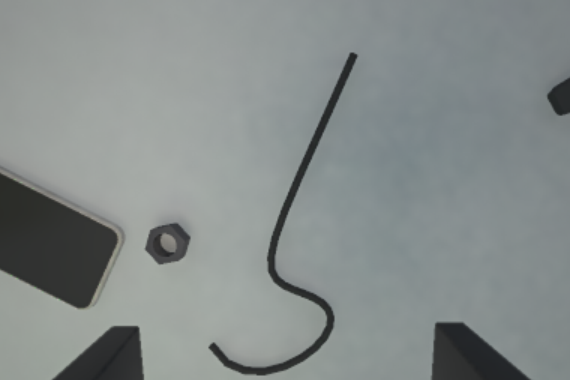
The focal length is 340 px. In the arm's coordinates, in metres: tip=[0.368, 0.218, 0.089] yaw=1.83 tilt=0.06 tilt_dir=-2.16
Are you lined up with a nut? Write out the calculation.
Nut: pixel (158, 248)
Going straight down, the gripper lands at: (295, 239)
Gap right in the image ~ -0.100 m
Gap up in the image ~ -0.005 m
Image right, in the arm's axes = (cos(yaw), sin(yaw)) = (cos(1.83), sin(1.83)) = (-0.256, 0.967)
Image up, in the arm's axes = (-sin(yaw), cos(yaw)) = (-0.967, -0.256)
Move = gap right * image right + gap up * image up = -0.100 * (-0.256, 0.967) + (-0.005) * (-0.967, -0.256) = (0.030, -0.095) m
New position = tip + move = (0.368, 0.218) + (0.030, -0.095) = (0.398, 0.123) m
Length of the move = sqrt(0.030**2 + (-0.095)**2) = 0.100 m
Lined up (within 0.02 m)? 0.100 >= 0.02, so no
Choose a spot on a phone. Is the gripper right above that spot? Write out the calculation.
Phone: pixel (18, 227)
Going straight down, the gripper lands at: (295, 239)
Gap right in the image ~ -0.202 m
Gap up in the image ~ 0.012 m
Image right, in the arm's axes = (cos(yaw), sin(yaw)) = (cos(1.83), sin(1.83)) = (-0.256, 0.967)
Image up, in the arm's axes = (-sin(yaw), cos(yaw)) = (-0.967, -0.256)
Move = gap right * image right + gap up * image up = -0.202 * (-0.256, 0.967) + 0.012 * (-0.967, -0.256) = (0.040, -0.198) m
New position = tip + move = (0.368, 0.218) + (0.040, -0.198) = (0.408, 0.020) m
Length of the move = sqrt(0.040**2 + (-0.198)**2) = 0.202 m
Lined up (within 0.02 m)? 0.202 >= 0.02, so no
